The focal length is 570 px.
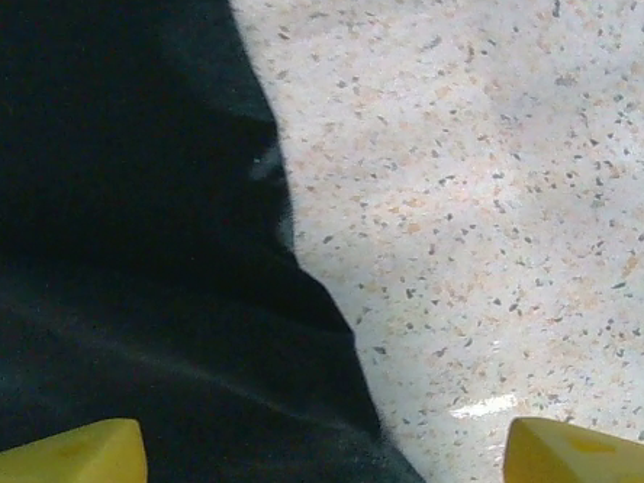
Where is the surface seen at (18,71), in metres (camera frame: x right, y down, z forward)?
(-0.105, -0.059, 0.194)

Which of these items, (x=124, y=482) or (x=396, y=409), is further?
(x=396, y=409)

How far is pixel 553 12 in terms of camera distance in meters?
0.191

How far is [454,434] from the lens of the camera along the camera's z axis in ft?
0.672

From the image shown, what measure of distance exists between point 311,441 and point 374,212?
81 mm

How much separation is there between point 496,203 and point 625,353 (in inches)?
2.77

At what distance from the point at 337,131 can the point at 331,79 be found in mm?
18

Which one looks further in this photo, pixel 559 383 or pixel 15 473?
pixel 559 383

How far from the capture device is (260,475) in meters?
0.197

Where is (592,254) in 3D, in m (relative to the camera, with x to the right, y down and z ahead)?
(0.094, 0.005, 0.198)

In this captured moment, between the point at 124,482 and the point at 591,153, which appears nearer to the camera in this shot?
the point at 124,482

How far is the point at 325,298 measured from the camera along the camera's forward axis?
0.599ft

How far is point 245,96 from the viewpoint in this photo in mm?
194

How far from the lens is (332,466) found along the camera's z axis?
191mm

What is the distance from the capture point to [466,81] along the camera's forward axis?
19.4cm

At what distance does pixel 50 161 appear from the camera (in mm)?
197

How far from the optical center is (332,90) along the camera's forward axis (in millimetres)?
195

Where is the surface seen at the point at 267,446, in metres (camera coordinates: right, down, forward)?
(-0.019, 0.070, 0.193)

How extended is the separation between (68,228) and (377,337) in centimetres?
11.6

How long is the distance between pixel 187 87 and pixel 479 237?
0.113 meters

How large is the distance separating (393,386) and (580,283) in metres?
0.075
